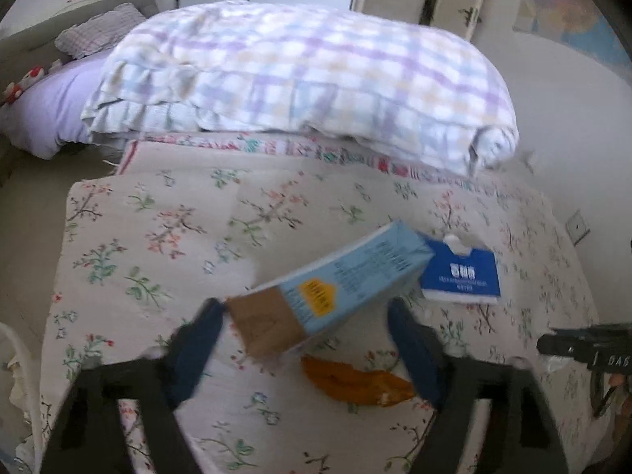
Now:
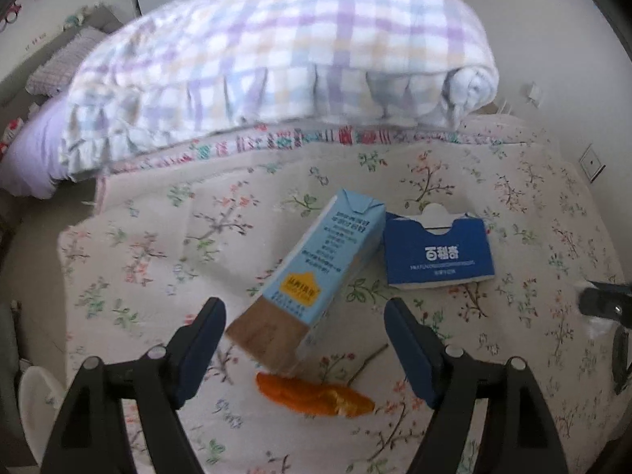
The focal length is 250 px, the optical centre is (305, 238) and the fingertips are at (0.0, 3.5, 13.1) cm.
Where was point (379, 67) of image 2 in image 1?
[429, 111]
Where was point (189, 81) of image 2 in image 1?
[257, 75]
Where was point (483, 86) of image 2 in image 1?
[506, 144]
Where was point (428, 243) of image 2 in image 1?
[452, 261]
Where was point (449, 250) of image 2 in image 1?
[468, 270]
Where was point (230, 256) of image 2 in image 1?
[280, 246]
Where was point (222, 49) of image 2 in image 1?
[297, 56]
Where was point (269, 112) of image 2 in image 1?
[333, 124]
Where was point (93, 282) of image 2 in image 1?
[104, 243]
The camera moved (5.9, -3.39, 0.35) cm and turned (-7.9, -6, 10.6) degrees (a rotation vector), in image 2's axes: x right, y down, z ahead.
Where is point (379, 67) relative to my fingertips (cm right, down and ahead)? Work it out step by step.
Same point in image 1: (429, 111)
Lens distortion: too large to triangulate
Depth by eye ≈ 18.6 cm
Right of the camera ≈ 6.9 cm
Down from the camera ≈ -16.0 cm
From the fingertips = (right, down, depth) − fingertips = (6.9, -16.0, 18.6) − (0.0, 3.5, 13.1) = (6.9, -19.5, 5.5) cm
Between the fingers? no
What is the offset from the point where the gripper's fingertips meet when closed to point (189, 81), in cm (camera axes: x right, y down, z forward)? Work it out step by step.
Same point in image 1: (257, 75)
Lens distortion: too large to triangulate
Depth by eye ≈ 20.9 cm
Right of the camera ≈ -12.4 cm
Down from the camera ≈ -16.9 cm
From the fingertips = (right, down, depth) − fingertips = (-12.4, -16.9, 20.9) − (0.0, 3.5, 13.1) = (-12.4, -20.4, 7.8) cm
Between the fingers? no
